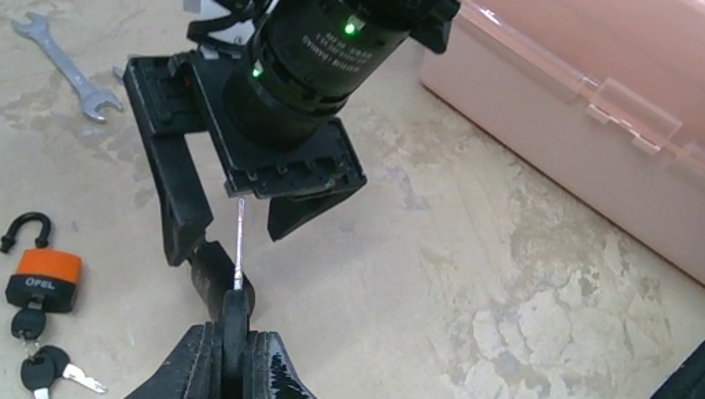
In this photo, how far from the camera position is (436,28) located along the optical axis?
238mm

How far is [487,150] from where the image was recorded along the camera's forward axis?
64.2cm

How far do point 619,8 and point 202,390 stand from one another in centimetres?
51.4

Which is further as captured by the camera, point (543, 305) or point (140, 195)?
point (543, 305)

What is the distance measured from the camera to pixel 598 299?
1.807 feet

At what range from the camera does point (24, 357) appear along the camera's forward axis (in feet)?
1.21

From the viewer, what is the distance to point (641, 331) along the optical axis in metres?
0.54

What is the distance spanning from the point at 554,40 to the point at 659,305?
0.26 metres

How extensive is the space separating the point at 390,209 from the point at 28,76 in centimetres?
36.6

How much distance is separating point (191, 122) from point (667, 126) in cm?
39.6

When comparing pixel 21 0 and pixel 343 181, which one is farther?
pixel 21 0

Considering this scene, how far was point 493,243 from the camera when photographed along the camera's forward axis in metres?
0.56

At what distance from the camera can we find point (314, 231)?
0.51 m

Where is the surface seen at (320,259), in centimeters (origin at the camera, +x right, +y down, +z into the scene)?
(-2.9, 5.1, 49.3)

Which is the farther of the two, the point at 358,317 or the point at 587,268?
the point at 587,268

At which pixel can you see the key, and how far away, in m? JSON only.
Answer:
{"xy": [41, 372], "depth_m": 0.358}

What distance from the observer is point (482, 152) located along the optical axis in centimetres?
63.5

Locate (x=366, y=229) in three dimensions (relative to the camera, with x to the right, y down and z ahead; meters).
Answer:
(0.010, 0.027, 0.528)
